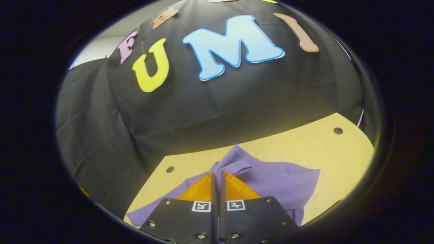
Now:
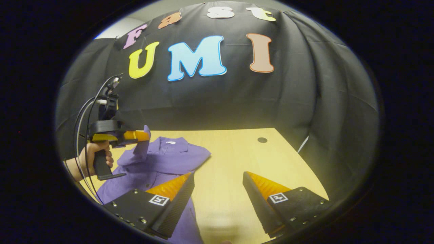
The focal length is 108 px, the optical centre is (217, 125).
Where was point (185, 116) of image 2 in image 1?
[244, 124]
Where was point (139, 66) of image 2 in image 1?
[151, 74]
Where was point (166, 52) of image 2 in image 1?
[183, 46]
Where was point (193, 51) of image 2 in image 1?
[222, 34]
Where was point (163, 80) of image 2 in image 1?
[193, 82]
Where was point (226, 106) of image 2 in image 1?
[294, 99]
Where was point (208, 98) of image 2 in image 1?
[271, 93]
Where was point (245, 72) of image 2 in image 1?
[299, 53]
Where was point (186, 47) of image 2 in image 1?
[209, 32]
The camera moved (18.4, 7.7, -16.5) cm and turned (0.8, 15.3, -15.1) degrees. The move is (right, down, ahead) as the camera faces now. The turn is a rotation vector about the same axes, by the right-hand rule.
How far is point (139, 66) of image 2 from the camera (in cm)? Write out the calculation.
Match in image 1: (151, 74)
Lens distortion: too large to triangulate
Depth ≈ 50.6 cm
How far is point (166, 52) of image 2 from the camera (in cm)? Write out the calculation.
Match in image 1: (183, 46)
Lens distortion: too large to triangulate
Depth ≈ 47.6 cm
